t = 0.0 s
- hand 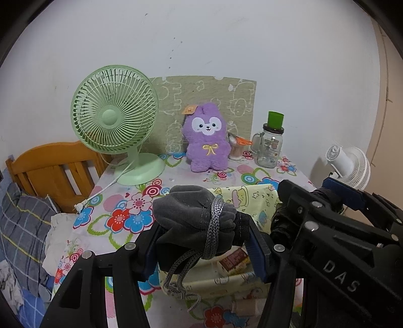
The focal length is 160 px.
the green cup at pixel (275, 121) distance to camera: 423 mm
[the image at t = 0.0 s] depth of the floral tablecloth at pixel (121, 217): 319 mm
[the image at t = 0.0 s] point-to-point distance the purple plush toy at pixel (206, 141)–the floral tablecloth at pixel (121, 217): 310 mm
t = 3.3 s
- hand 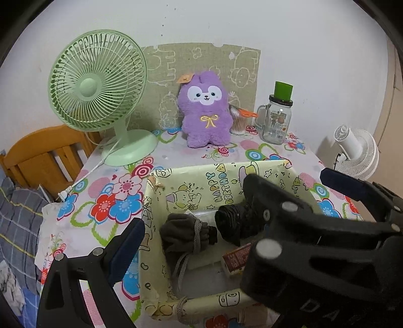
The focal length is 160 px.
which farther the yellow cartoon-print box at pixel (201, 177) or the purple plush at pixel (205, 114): the purple plush
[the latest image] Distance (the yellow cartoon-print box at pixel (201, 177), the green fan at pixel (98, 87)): 238 mm
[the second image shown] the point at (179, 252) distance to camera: 157 mm
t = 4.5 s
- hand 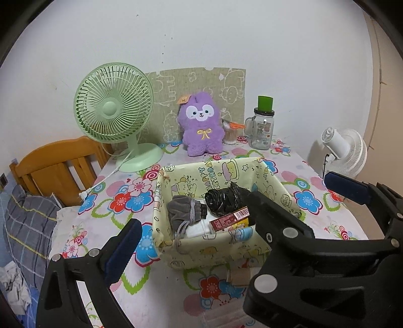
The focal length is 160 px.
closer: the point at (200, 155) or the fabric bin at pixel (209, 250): the fabric bin at pixel (209, 250)
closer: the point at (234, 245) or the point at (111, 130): the point at (234, 245)
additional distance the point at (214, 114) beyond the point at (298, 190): 134 mm
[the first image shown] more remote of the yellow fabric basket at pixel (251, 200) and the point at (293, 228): the yellow fabric basket at pixel (251, 200)
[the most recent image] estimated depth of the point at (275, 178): 240 mm
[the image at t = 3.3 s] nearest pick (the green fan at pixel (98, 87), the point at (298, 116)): the green fan at pixel (98, 87)
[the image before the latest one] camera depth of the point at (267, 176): 214 mm
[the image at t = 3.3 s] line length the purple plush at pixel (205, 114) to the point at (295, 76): 402 mm
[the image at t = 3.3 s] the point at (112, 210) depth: 254 mm
